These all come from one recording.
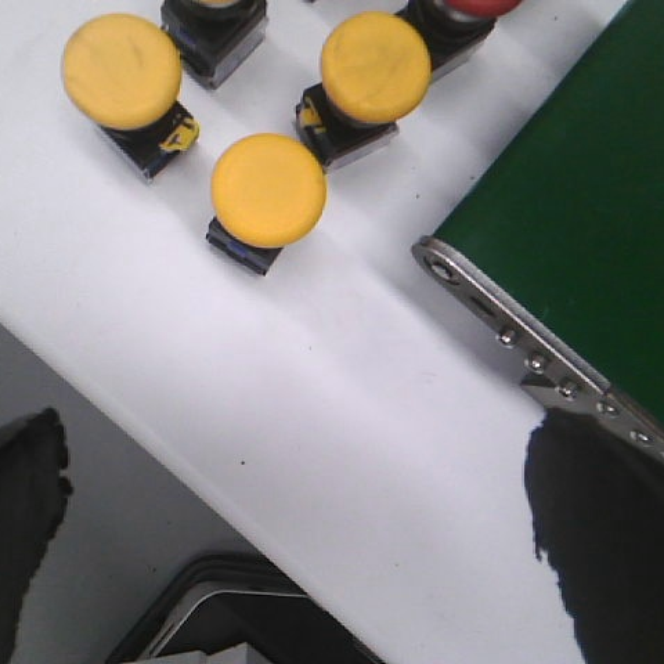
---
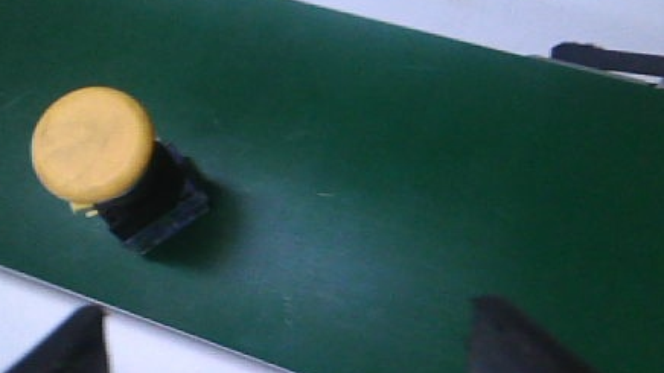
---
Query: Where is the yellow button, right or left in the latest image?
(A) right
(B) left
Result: (B) left
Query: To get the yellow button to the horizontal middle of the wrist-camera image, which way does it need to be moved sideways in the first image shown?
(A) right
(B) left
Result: (A) right
